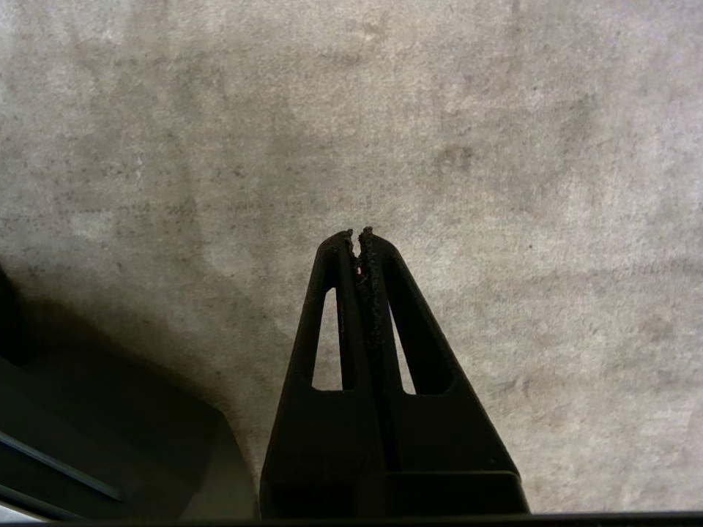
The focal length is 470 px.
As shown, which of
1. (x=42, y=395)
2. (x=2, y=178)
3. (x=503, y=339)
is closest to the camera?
(x=42, y=395)

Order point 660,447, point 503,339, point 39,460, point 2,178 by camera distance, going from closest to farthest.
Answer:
point 39,460 → point 2,178 → point 503,339 → point 660,447

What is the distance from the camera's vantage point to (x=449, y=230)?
0.440 meters

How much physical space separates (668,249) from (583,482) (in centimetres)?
28.5

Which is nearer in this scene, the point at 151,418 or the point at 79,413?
the point at 79,413

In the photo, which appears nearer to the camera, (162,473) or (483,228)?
(162,473)

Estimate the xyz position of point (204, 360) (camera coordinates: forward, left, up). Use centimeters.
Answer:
(47.3, 14.8, -9.7)

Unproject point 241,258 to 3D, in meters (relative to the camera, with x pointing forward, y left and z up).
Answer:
(0.434, 0.101, 0.006)

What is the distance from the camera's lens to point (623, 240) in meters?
0.459

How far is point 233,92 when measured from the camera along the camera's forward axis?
38.1 cm

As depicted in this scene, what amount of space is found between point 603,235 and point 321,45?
30.3 centimetres

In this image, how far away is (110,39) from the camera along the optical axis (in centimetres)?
35.8

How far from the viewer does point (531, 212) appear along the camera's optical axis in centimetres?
44.0

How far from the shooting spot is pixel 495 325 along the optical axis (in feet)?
1.583

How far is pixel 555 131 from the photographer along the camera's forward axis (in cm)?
41.3

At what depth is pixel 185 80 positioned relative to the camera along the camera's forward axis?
37.4 cm

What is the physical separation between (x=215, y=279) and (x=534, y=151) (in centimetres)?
30.3

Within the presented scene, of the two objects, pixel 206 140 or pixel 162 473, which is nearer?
pixel 162 473

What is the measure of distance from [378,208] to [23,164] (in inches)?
12.16

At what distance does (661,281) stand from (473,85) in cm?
26.9

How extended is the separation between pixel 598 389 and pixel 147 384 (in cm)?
45.5

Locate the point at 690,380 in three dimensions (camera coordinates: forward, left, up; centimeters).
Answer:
(52.5, -35.2, -12.2)

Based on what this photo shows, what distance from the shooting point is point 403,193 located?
1.388 feet
